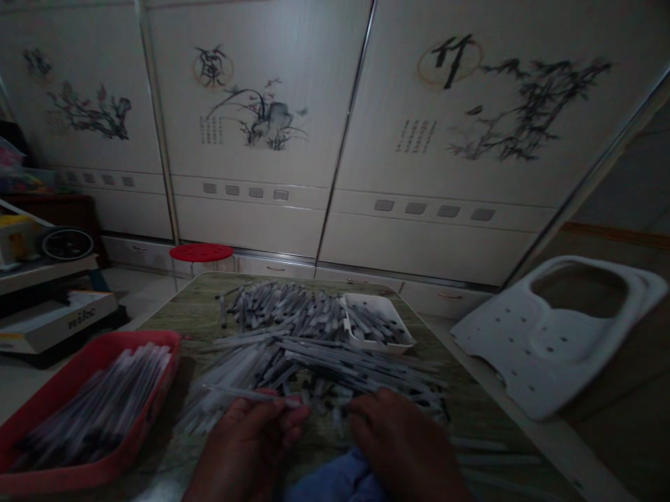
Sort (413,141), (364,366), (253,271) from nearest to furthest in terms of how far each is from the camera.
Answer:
(364,366) < (413,141) < (253,271)

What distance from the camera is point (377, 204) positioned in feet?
4.001

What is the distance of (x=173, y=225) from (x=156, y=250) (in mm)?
291

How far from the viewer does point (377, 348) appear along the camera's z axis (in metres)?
0.427

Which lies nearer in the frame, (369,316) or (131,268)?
(369,316)

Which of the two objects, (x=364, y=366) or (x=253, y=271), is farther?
(x=253, y=271)

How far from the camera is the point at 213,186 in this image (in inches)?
48.66

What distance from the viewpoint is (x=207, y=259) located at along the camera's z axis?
3.651 feet

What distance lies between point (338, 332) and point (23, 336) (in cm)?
112.1

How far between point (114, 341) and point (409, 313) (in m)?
0.688

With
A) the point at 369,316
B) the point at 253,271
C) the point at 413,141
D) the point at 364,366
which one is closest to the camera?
the point at 364,366

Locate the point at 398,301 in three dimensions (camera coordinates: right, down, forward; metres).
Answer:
(0.194, 0.213, 0.750)

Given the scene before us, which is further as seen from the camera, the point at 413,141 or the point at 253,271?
the point at 253,271

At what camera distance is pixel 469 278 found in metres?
1.380

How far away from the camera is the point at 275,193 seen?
1231 mm

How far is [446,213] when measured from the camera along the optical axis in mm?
1224

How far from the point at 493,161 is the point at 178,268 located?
188.0 cm

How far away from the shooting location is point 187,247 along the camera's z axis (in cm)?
116.2

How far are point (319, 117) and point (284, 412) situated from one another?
4.376 ft

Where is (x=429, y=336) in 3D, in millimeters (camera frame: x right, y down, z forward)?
(221, 275, 581)

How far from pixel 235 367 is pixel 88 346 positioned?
0.237 meters

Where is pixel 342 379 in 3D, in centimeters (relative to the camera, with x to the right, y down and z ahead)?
(1.1, 29.0, 37.4)

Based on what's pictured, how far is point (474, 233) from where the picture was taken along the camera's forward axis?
127.8 centimetres
